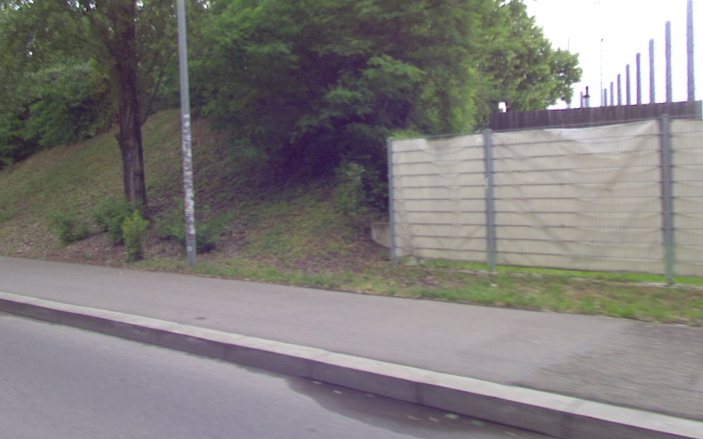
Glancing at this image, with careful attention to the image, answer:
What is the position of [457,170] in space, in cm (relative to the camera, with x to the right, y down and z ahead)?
(170, -76, 1034)

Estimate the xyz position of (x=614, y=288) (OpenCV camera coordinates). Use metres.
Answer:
(3.20, 0.81, 8.05)

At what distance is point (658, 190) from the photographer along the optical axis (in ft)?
28.2

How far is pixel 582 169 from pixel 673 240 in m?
1.46

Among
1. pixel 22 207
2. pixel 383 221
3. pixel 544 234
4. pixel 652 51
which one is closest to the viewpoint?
pixel 544 234

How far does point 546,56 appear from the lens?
30835mm

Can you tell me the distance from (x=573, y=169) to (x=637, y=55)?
16688 millimetres

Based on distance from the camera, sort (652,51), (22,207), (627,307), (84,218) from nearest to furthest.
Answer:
1. (627,307)
2. (84,218)
3. (652,51)
4. (22,207)

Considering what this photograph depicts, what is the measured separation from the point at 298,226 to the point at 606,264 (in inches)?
259

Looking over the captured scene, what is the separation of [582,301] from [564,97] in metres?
25.9

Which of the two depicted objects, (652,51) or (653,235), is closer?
(653,235)

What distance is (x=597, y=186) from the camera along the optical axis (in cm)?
912

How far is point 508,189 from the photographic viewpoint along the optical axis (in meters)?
9.82

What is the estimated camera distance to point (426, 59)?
46.2 ft

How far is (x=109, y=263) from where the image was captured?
13066mm

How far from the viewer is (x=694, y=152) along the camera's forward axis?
8.30m

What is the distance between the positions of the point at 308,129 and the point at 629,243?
8.98 metres

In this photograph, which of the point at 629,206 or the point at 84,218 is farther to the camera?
the point at 84,218

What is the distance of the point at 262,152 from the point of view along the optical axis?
14.6 metres

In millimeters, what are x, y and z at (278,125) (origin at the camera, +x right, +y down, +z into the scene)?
(-1828, -2276, 15816)

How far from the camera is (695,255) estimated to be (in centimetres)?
838

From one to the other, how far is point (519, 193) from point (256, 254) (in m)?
5.43

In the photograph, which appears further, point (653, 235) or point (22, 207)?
point (22, 207)
